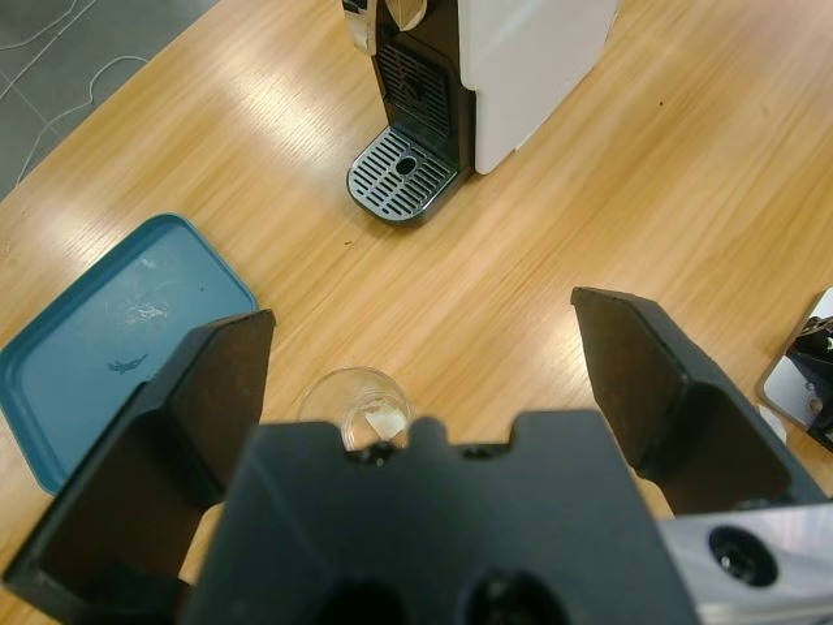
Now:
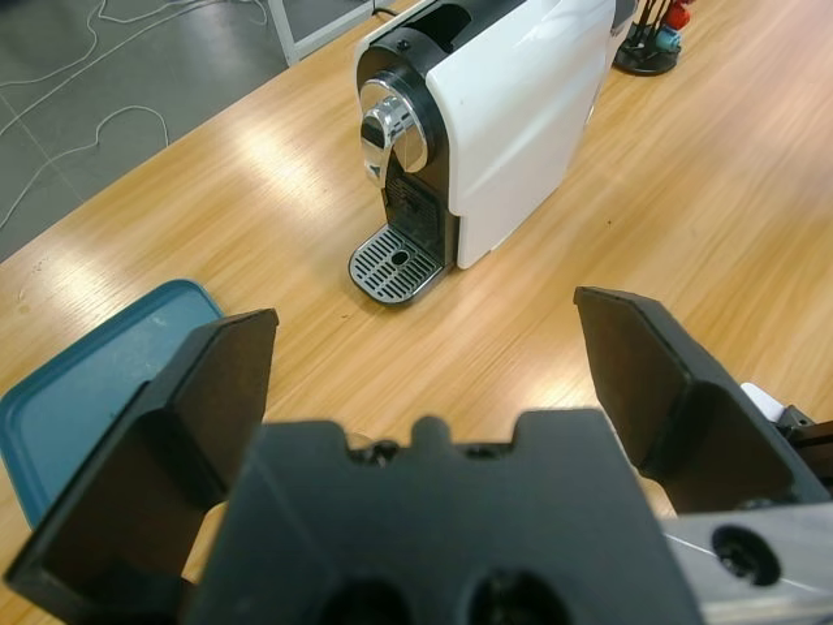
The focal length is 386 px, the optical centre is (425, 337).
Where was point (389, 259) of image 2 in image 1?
[394, 169]
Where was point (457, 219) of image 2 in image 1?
[472, 99]
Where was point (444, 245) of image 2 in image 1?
[458, 143]
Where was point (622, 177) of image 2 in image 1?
[675, 48]
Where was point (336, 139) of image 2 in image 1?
[324, 35]
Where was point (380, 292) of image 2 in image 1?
[385, 208]
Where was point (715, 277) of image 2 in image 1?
[792, 164]
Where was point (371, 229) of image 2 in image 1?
[370, 135]
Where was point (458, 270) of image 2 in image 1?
[477, 175]
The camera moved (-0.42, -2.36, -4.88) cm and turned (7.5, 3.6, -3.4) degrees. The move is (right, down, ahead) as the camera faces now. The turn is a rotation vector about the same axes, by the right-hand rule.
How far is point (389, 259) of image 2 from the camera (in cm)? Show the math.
Same point in image 1: (394, 169)
Lens distortion: small
Without the rotation = (394, 169) rotated by (-7.5, -3.6, 3.4) degrees = (380, 223)
Parallax in y = 223 - 259 = -36 px
Pixels from centre = 223 - 337 = -114 px
Depth = (focal length * move down - pixels from centre * move ahead) / parallax = (386 * (-2.36) - (-114) * (-4.88)) / (-36) = (-910.96 - 556.32) / (-36) = -1467.28 / (-36) = 40.8 cm
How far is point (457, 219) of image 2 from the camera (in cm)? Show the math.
Same point in image 1: (472, 99)
Lens distortion: small
Without the rotation = (472, 99) rotated by (-7.5, -3.6, 3.4) degrees = (457, 167)
Parallax in y = 167 - 219 = -52 px
Pixels from centre = 167 - 337 = -170 px
Depth = (focal length * move down - pixels from centre * move ahead) / parallax = (386 * (-2.36) - (-170) * (-4.88)) / (-52) = (-910.96 - 829.6) / (-52) = -1740.56 / (-52) = 33.5 cm
